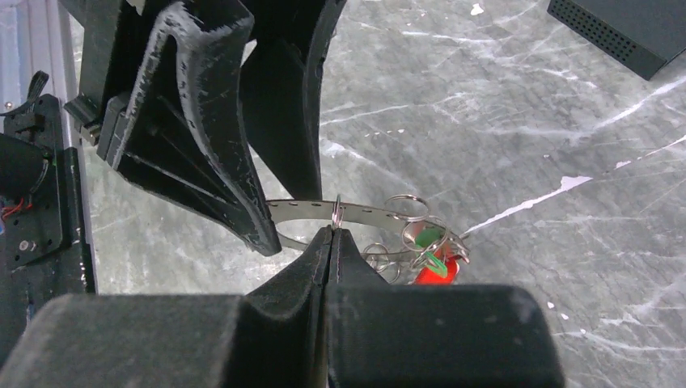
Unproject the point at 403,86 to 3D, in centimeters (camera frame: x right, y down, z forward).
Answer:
(4.9, -9.6, 31.5)

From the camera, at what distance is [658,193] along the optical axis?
245 millimetres

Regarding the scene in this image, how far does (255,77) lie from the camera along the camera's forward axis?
6.13 inches

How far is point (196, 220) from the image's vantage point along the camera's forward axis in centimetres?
32.7

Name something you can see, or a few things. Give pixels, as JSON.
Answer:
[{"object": "green tag", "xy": [429, 243]}]

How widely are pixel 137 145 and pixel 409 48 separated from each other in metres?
0.263

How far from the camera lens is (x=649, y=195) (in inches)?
9.67

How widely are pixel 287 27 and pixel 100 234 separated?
33.0cm

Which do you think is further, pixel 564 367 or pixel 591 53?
pixel 591 53

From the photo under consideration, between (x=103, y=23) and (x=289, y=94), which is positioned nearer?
(x=103, y=23)

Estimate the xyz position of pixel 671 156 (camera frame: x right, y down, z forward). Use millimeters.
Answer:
(231, -26, 249)

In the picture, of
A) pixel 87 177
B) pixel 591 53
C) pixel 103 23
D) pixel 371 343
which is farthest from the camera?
pixel 87 177

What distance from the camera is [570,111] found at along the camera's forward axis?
274mm

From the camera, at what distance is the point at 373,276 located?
9.1 centimetres

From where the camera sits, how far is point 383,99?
31.6 cm

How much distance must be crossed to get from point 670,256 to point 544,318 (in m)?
0.281

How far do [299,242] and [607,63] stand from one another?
0.943 ft

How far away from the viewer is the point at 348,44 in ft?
1.122
